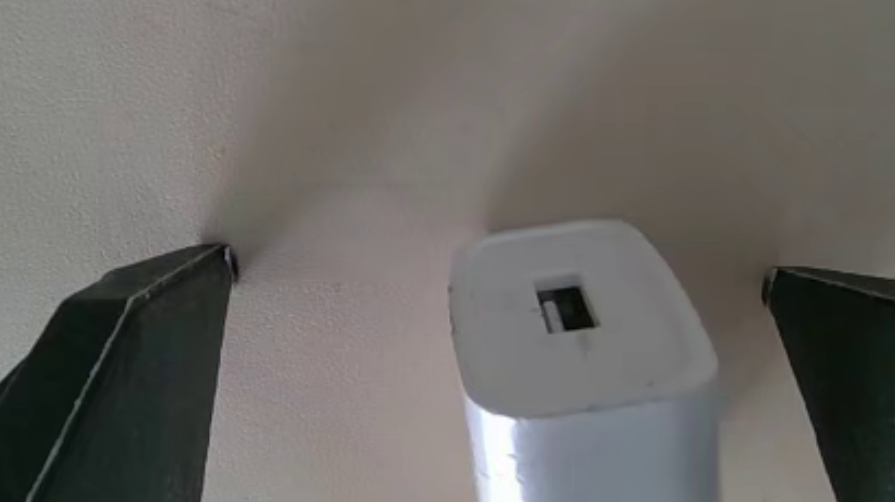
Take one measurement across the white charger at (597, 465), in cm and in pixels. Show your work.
Physical size ≈ 2.2 cm
Opposite edges: (477, 483), (716, 448)
Size in the image = sqrt((716 - 477)^2 + (483 - 448)^2) = 242 px
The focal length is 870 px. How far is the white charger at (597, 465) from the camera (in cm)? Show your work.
Depth = focal length * physical size / size in the image = 870 * 2.2 / 242 = 7.9 cm
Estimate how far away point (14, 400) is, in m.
0.063
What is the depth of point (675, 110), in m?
0.099
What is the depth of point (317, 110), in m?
0.098
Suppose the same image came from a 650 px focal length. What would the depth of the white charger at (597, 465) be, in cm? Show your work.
Depth = focal length * physical size / size in the image = 650 * 2.2 / 242 = 5.9 cm
